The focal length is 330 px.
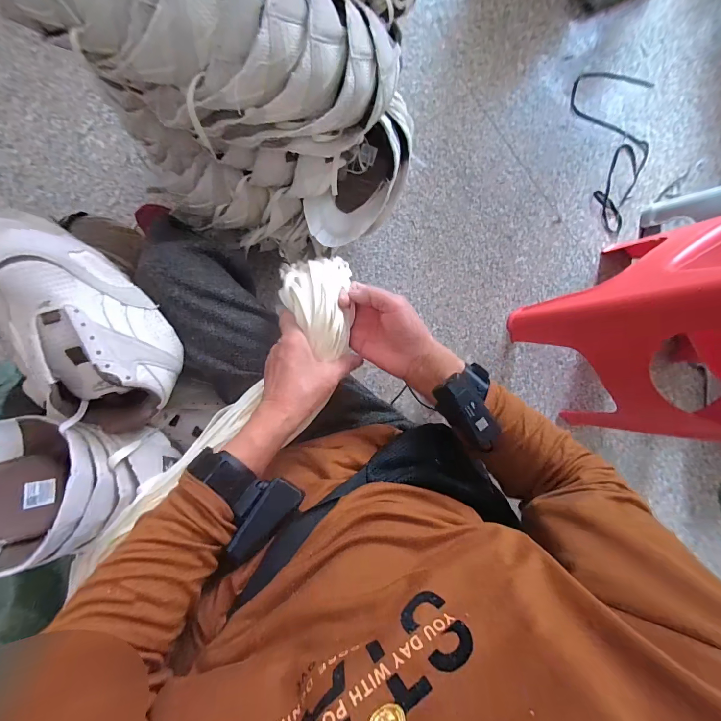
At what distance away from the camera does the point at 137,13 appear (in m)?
0.31

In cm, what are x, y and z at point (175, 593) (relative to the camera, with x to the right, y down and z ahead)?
(-13.6, 17.1, 24.4)

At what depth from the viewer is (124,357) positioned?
0.34 m

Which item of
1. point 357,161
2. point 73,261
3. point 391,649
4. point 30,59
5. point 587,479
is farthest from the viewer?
point 30,59

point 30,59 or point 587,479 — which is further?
point 30,59

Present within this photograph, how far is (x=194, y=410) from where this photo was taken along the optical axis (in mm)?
475

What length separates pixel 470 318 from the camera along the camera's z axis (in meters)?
0.87

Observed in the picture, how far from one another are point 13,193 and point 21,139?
0.12 meters

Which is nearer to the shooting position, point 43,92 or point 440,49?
point 43,92

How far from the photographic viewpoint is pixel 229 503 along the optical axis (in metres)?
0.28

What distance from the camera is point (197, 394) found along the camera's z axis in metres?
0.48

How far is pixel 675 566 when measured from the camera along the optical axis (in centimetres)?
19.8

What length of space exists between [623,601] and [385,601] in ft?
0.45

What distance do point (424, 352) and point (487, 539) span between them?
0.18 meters

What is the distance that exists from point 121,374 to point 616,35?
1.43 meters

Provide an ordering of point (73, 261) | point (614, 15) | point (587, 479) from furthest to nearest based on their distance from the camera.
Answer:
point (614, 15), point (73, 261), point (587, 479)

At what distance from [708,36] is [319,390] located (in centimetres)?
150.3

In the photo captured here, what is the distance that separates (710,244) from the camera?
607 millimetres

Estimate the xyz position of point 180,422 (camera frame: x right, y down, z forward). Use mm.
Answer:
(-251, 87, 463)

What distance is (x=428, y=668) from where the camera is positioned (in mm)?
178

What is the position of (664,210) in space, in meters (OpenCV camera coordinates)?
(0.784, -0.385, 0.856)

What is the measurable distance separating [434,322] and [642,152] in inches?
29.76

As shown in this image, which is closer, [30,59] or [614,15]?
[30,59]
